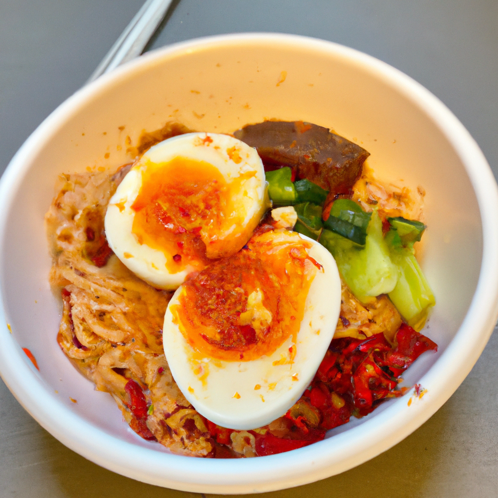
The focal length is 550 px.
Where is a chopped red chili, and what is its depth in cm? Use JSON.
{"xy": [138, 410], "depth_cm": 15.6}
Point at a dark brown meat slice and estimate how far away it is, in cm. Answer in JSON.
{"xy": [307, 152], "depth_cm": 17.8}
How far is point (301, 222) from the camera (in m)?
0.171
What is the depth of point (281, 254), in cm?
15.7
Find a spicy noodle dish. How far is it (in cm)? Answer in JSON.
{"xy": [240, 285], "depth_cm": 15.5}
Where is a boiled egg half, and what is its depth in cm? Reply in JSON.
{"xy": [254, 328], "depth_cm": 14.8}
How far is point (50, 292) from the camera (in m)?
0.165
